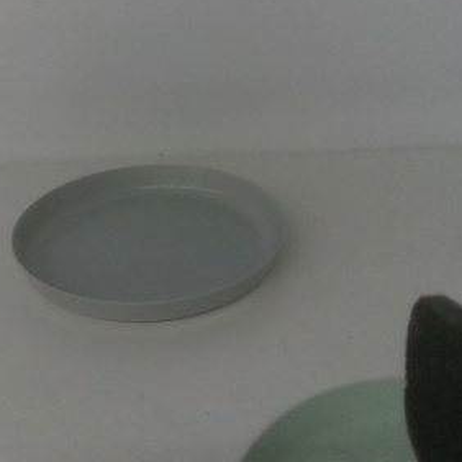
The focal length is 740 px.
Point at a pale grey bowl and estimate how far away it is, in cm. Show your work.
Location: (148, 240)
Edges: (12, 244), (284, 244)
Apparent span = 284 - 12 = 272 px
Actual span ≈ 18.4 cm
Depth = focal length · actual span / apparent span = 740 · 18.4 / 272 = 50.1 cm
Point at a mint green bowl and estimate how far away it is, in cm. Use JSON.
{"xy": [330, 428], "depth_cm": 35.8}
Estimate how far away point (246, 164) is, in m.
0.630
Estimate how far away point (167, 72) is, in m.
0.623
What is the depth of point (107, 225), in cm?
55.0
